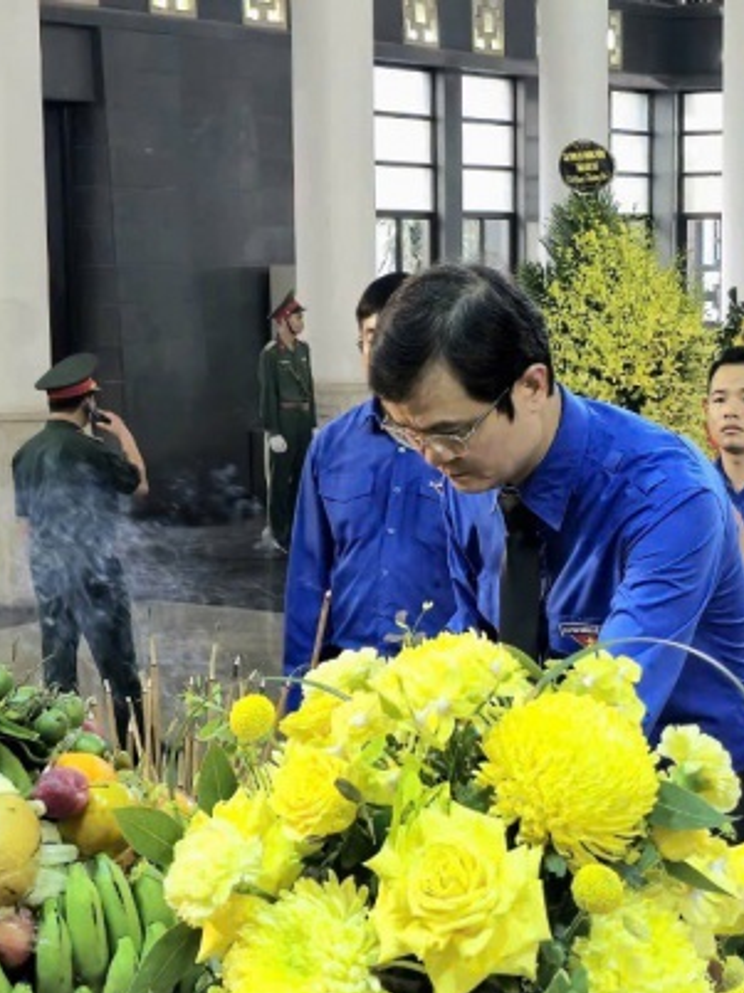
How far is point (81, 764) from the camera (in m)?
2.13
